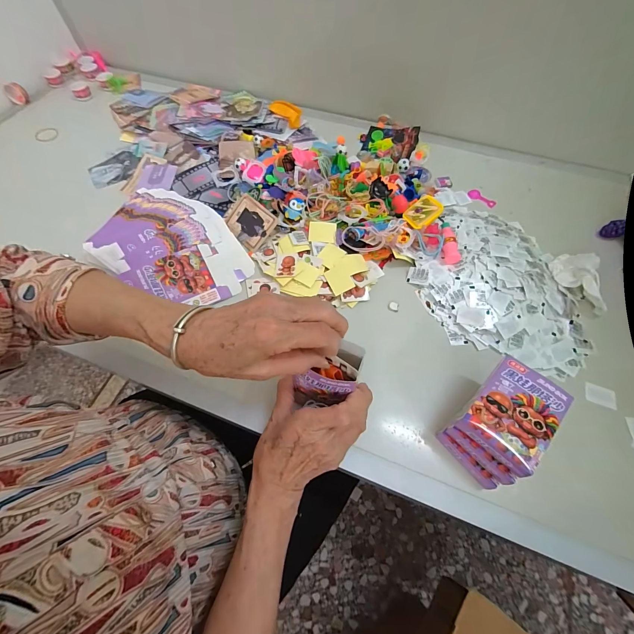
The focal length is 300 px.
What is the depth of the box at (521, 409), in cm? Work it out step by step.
Edge pixels: (549, 379), (495, 457)
Real span ≈ 9.1 cm
Apparent span = √((549 - 495)² + (457 - 379)²) = 95 px
Depth = focal length · real span / apparent span = 300 · 9.1 / 95 = 28.7 cm
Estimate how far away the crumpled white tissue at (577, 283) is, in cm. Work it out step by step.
Edge pixels: (593, 253), (594, 313)
Real span ≈ 8.2 cm
Apparent span = √((594 - 593)² + (313 - 253)²) = 60 px
Depth = focal length · real span / apparent span = 300 · 8.2 / 60 = 41.0 cm
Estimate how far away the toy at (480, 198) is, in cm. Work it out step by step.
Edge pixels: (468, 190), (493, 207)
Real span ≈ 5.1 cm
Apparent span = √((493 - 468)² + (207 - 190)²) = 30 px
Depth = focal length · real span / apparent span = 300 · 5.1 / 30 = 51.0 cm
